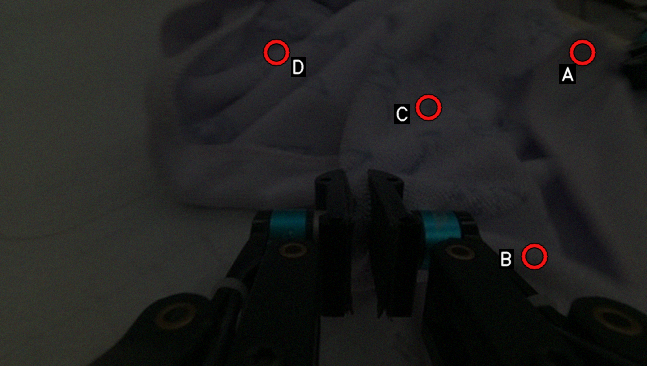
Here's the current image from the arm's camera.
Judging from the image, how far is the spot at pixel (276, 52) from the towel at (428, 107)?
8.2 cm

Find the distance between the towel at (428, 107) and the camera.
16.7 cm

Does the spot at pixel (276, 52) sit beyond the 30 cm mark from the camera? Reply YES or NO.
NO

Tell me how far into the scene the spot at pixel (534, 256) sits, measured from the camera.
10.1 cm

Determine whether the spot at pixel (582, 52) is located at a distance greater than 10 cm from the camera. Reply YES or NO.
YES

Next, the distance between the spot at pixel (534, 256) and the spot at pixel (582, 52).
17.0 cm

